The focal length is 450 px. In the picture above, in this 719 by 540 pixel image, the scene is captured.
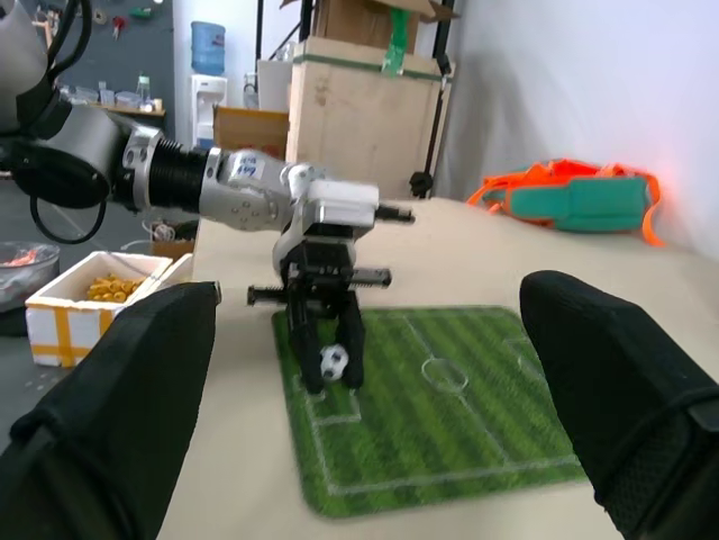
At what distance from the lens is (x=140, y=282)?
165.0 cm

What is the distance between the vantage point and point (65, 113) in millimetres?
319

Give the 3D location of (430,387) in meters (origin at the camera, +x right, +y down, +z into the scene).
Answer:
(0.052, 0.082, 0.303)

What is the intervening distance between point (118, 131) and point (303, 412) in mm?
265

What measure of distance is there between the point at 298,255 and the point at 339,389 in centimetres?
10.1

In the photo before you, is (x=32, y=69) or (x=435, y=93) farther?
(x=435, y=93)

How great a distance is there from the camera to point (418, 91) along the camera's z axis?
117.7 cm

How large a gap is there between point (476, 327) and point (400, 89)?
0.93m

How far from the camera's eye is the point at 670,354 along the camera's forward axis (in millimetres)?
64

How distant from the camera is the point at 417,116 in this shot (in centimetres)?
119.8

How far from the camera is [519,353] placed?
359 mm

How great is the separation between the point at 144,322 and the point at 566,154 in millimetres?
1097

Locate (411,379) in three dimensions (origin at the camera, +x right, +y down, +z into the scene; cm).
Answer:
(4.0, 7.8, 31.0)

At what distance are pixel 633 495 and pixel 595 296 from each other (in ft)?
0.10

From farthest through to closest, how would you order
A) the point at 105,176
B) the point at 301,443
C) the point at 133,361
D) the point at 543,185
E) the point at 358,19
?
the point at 358,19 → the point at 543,185 → the point at 105,176 → the point at 301,443 → the point at 133,361

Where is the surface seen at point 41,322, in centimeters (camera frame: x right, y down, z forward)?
(-97.4, 17.0, 135.8)

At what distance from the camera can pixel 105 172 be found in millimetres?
332

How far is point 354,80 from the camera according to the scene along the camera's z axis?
1.13 m

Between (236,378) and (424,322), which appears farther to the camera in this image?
(424,322)

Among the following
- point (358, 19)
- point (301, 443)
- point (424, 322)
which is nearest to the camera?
point (301, 443)

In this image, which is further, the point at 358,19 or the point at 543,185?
the point at 358,19

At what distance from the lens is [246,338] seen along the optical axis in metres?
0.34

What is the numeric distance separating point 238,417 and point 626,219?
2.510 ft
